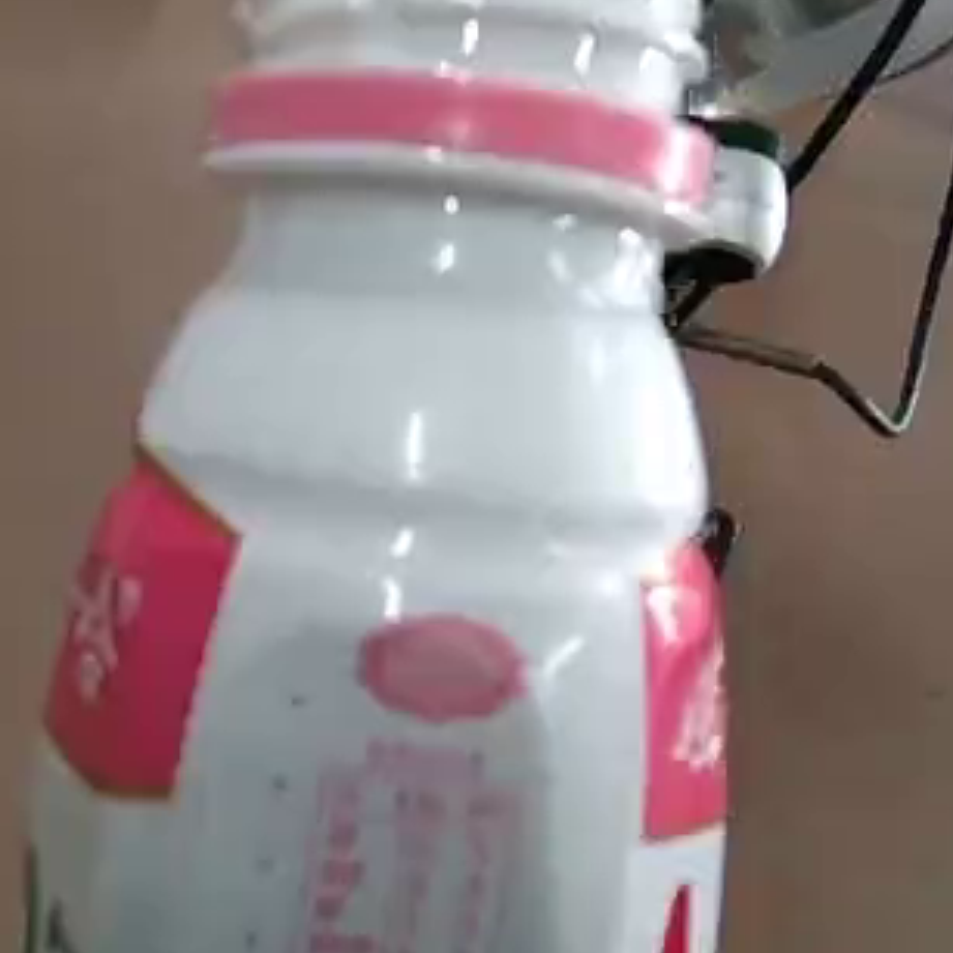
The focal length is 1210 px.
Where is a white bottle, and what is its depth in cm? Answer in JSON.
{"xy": [389, 650], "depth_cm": 8.5}
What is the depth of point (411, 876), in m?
0.086
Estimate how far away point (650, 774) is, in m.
0.090
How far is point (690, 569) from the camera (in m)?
0.096
